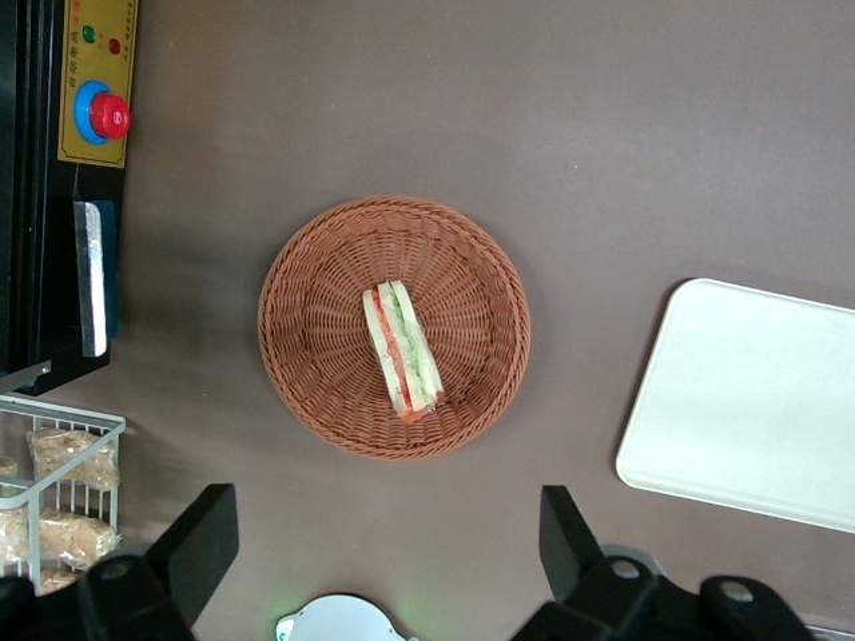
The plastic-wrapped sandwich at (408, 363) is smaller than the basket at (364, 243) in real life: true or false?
True.
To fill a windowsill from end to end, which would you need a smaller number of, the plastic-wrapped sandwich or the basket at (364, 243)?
The basket.
